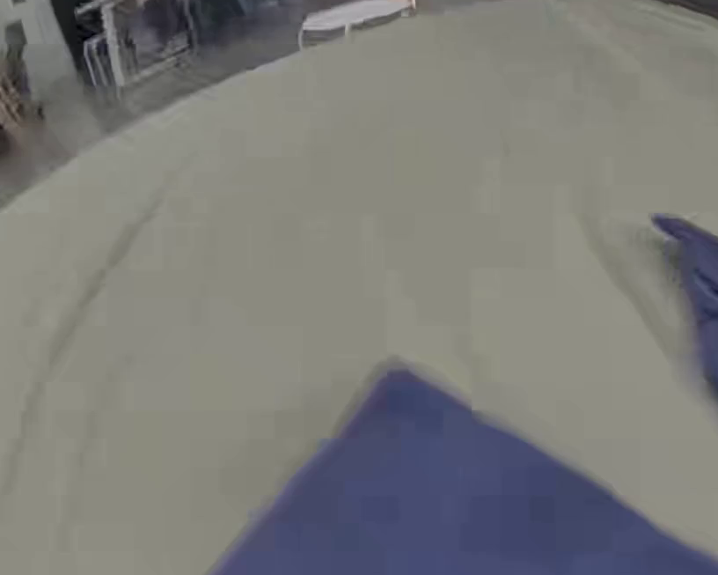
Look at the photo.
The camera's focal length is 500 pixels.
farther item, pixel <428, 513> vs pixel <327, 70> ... Pixel <327, 70>
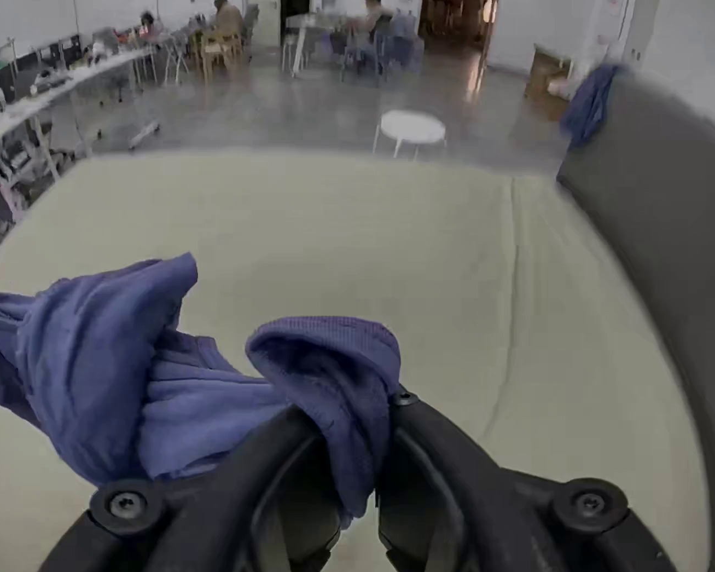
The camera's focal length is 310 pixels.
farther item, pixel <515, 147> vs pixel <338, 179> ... Pixel <515, 147>
